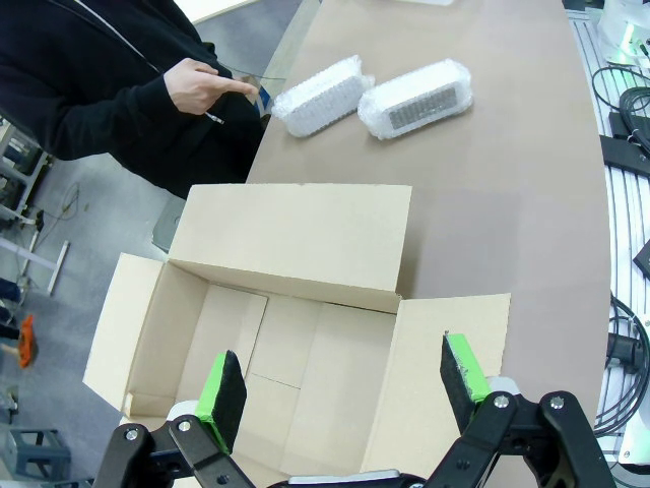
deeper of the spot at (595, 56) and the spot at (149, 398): the spot at (595, 56)
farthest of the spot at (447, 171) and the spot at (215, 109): the spot at (215, 109)
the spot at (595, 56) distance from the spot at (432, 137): 559 millimeters
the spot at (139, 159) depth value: 711 millimeters
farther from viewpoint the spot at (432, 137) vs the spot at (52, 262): the spot at (52, 262)
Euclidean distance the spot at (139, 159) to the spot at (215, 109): 208 millimeters
